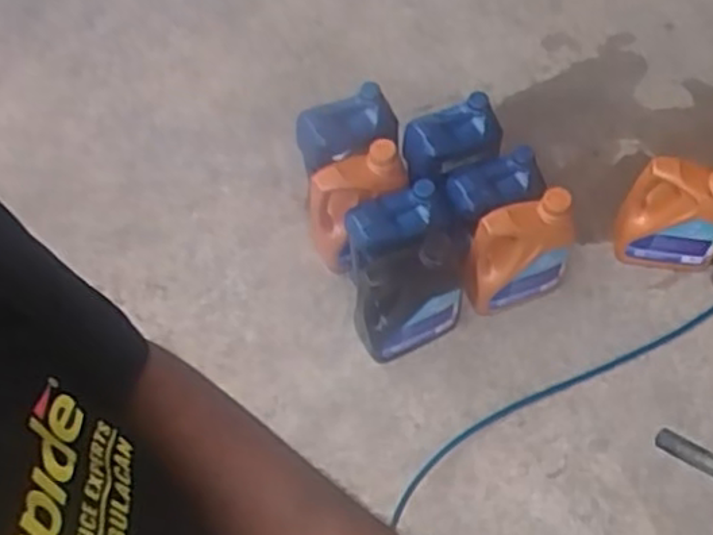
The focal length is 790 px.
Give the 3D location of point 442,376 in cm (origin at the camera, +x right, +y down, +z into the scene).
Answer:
(17.5, 22.2, 161.1)

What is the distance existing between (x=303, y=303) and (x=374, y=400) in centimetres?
29.3

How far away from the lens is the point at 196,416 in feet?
1.523

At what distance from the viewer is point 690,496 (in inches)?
57.54

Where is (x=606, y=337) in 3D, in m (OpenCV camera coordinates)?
(0.511, 0.142, 1.591)

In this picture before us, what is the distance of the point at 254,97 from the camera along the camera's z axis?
2023mm

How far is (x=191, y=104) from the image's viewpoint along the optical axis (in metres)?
2.000

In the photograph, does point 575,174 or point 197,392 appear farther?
point 575,174

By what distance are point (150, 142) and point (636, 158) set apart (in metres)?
1.183

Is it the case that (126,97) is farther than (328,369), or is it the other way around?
(126,97)

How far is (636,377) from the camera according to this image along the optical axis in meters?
1.566

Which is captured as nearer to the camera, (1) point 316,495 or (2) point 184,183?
(1) point 316,495

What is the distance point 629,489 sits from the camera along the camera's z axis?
146.0 cm

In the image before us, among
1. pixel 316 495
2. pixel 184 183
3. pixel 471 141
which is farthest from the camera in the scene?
pixel 184 183

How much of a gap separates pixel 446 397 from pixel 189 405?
116.9cm

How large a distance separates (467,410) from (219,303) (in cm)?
59.7

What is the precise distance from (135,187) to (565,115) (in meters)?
1.062

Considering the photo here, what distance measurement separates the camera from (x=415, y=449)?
5.032ft

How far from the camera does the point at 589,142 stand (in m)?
1.757

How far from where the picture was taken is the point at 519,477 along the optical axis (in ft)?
4.852

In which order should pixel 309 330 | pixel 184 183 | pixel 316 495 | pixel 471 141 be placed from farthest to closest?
1. pixel 184 183
2. pixel 309 330
3. pixel 471 141
4. pixel 316 495

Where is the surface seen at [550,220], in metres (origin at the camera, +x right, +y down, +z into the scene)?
(0.362, -0.087, 1.463)

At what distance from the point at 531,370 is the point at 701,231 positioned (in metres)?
0.439
